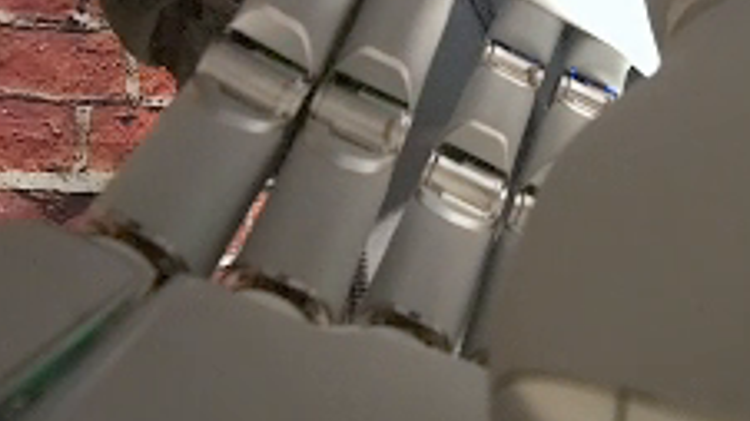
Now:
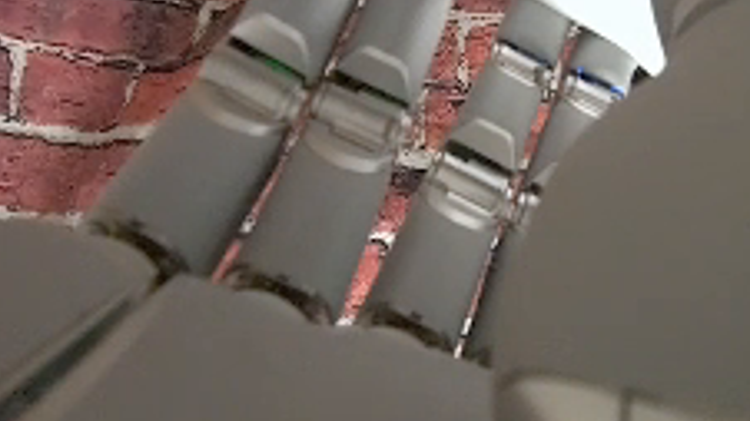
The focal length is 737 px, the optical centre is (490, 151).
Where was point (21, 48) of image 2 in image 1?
out of view
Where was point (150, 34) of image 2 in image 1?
out of view
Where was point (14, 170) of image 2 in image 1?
out of view
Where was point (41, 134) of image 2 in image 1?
out of view
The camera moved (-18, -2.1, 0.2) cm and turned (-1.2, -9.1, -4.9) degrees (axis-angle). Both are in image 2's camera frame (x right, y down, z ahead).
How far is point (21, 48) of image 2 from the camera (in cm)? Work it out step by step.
Same point in image 1: out of view, so can't triangulate
Depth by eye: about 63.6 cm
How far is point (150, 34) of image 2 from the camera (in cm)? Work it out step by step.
Same point in image 1: out of view, so can't triangulate
Depth by eye: about 67.3 cm
